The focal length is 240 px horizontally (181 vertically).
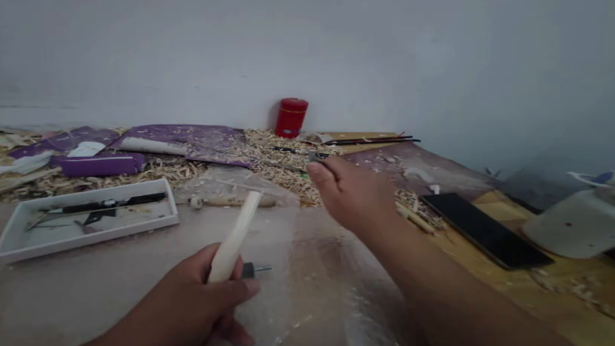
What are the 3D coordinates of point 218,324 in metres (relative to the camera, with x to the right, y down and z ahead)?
(-0.062, 0.137, 0.163)

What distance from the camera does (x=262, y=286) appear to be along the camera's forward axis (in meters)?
0.261

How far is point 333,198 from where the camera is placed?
0.780 ft

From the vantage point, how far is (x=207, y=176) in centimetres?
39.1

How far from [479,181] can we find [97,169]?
74.1 cm

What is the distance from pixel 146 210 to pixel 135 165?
10.4 centimetres

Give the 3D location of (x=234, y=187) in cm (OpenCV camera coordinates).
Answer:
(-12.6, 3.3, 38.8)

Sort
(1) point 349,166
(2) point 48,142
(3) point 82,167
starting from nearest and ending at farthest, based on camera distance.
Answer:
(1) point 349,166, (3) point 82,167, (2) point 48,142

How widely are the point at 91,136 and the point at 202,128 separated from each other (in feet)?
0.797

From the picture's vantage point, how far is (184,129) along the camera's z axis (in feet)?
1.704

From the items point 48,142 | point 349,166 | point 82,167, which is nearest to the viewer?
point 349,166

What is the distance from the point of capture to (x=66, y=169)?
0.980ft

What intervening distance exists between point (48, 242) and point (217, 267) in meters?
0.228

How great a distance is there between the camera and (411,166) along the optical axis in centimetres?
58.8

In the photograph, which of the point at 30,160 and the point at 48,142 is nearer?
the point at 30,160

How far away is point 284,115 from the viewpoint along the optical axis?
1.875ft

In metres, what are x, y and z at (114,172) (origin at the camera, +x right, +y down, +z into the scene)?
(-0.306, 0.001, 0.325)

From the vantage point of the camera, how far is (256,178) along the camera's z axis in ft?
1.365

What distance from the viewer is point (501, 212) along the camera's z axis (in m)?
0.518

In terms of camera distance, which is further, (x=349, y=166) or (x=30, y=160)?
(x=30, y=160)

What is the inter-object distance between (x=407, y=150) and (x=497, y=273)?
1.261 ft

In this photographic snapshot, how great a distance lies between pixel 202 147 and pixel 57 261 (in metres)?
0.311
